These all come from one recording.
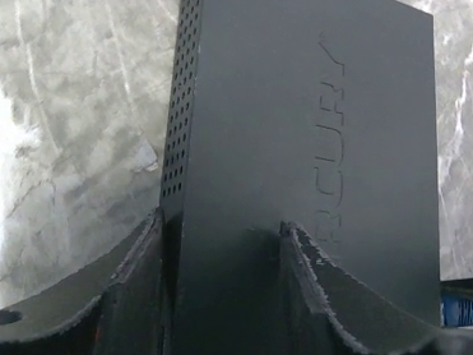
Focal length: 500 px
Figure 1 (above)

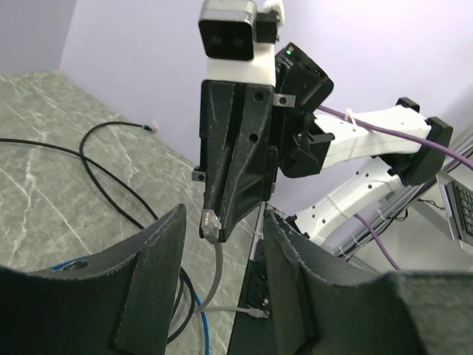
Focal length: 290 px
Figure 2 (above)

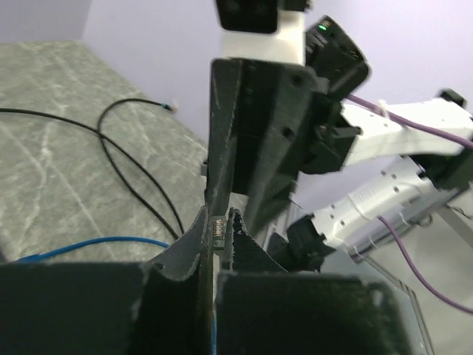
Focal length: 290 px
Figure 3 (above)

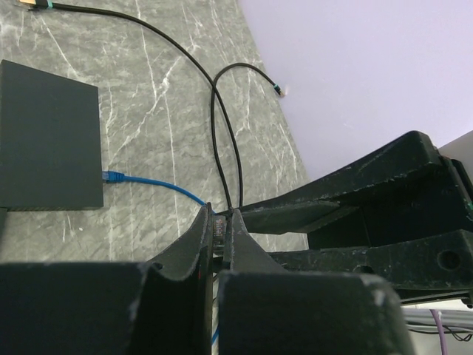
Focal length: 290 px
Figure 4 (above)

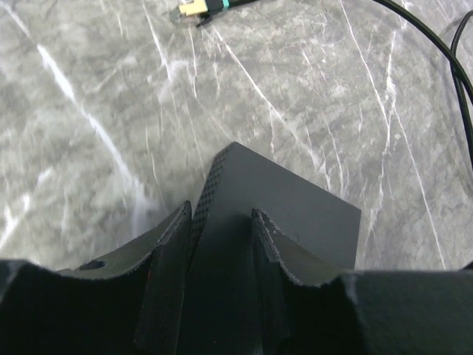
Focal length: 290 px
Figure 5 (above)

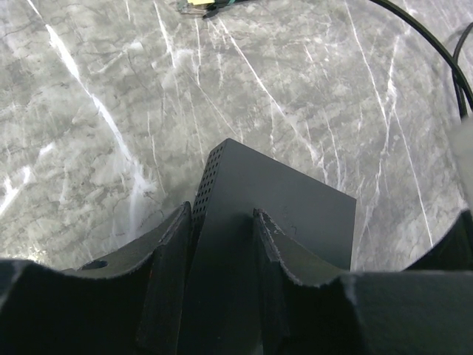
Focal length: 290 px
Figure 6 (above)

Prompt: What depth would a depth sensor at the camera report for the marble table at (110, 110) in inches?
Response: 6.2 in

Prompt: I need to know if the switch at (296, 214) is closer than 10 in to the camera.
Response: yes

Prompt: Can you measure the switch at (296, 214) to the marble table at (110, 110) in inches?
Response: 4.6 in

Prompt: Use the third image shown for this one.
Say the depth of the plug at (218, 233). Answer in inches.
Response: 4.2 in

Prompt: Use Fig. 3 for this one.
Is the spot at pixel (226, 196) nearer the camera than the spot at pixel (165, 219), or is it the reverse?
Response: the spot at pixel (226, 196)

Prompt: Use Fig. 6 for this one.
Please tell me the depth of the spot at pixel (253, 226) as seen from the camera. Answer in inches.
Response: 5.7 in

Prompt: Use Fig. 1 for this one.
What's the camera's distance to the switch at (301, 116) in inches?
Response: 6.4 in

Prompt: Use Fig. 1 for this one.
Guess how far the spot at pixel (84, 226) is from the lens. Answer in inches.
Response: 6.0 in

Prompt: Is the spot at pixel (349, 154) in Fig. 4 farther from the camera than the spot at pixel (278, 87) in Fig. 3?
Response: yes

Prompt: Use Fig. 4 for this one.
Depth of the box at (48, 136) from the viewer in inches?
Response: 12.4 in

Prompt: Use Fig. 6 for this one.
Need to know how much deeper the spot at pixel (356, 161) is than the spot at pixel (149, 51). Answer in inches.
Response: 2.5 in

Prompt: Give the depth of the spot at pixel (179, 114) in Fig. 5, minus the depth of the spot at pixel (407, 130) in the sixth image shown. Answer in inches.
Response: -4.2 in

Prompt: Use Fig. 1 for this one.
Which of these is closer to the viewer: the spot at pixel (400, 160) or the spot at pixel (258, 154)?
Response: the spot at pixel (258, 154)

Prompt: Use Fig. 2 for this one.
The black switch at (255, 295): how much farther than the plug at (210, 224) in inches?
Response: 15.0 in

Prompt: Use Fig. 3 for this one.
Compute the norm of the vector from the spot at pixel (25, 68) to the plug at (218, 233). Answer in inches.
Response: 27.0 in

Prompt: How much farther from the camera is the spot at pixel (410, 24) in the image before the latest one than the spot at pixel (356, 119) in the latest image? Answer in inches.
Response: 3.5 in

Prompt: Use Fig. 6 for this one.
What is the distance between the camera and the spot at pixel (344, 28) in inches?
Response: 10.8 in

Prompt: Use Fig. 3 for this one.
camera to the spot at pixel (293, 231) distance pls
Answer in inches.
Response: 21.8 in

